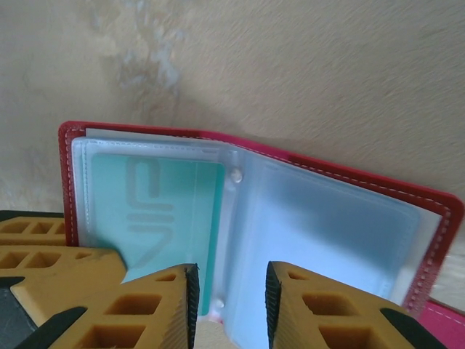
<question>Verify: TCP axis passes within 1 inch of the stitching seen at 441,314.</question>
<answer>No</answer>
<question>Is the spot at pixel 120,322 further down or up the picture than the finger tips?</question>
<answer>Down</answer>
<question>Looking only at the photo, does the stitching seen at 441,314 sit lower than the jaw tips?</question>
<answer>Yes</answer>
